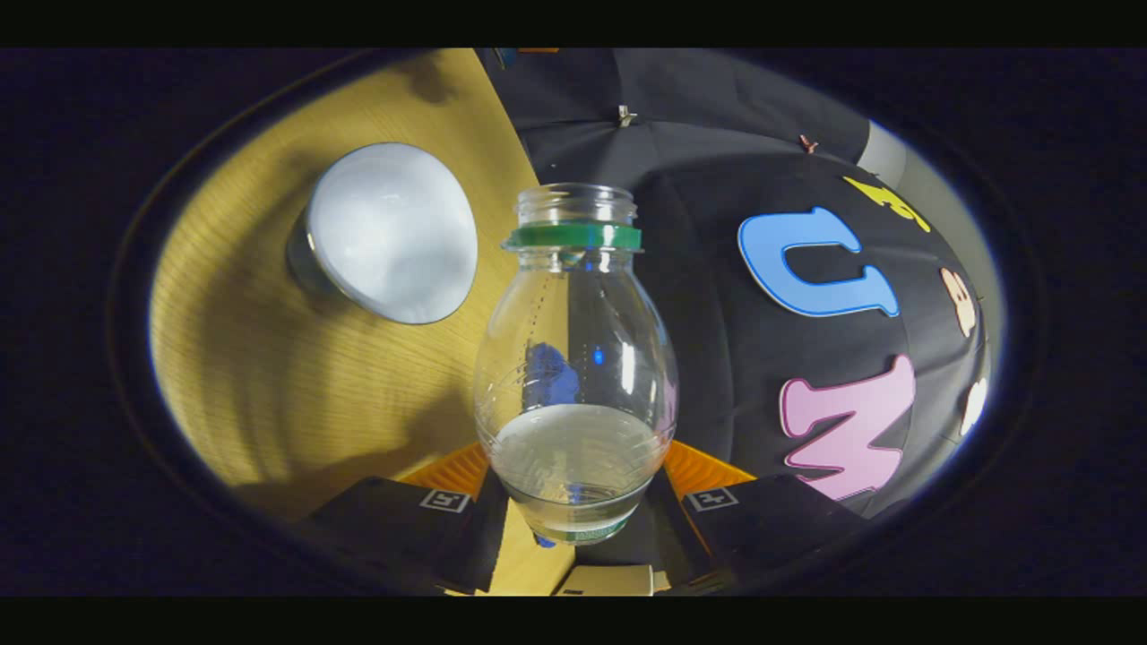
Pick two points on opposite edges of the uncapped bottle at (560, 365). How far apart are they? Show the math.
Actual size ≈ 6.4 cm
Edge pixels: (476, 365), (676, 365)
Size in the image = 676 − 476 = 200 px
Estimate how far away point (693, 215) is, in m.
0.480
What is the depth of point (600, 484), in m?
0.084
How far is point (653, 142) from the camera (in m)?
0.451
